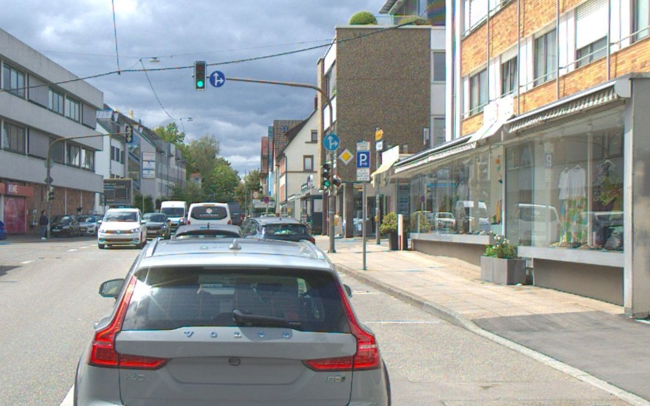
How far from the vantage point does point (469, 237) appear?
24805 millimetres

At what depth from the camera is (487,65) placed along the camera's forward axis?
3335 cm

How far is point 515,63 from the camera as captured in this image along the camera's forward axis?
101ft

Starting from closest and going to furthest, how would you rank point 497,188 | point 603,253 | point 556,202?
1. point 603,253
2. point 556,202
3. point 497,188

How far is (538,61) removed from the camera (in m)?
28.1

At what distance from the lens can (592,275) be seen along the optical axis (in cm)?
1727

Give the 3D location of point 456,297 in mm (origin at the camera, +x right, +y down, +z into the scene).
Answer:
(2375, 1637, 17847)

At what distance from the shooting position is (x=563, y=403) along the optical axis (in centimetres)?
895

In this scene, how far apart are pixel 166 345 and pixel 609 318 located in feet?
35.6

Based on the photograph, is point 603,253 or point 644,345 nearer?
point 644,345

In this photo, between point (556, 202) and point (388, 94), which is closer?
point (556, 202)

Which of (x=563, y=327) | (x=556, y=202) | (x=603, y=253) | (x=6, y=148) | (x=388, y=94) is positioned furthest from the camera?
(x=6, y=148)

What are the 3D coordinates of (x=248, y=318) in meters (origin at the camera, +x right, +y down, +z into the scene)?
(-0.54, 0.79, 6.85)

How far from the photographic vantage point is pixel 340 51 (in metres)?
52.6

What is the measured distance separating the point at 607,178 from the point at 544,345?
5.40 m

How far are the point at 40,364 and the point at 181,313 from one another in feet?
18.9

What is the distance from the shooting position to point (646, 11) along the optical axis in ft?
69.6

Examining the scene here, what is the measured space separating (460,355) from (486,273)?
10421 mm

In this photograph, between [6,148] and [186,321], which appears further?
[6,148]

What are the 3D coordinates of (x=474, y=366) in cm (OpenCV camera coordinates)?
(168, 176, 1110)

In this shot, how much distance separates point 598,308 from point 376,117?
3785 centimetres

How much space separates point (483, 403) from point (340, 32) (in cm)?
4510

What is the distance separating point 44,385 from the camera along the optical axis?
9.26m
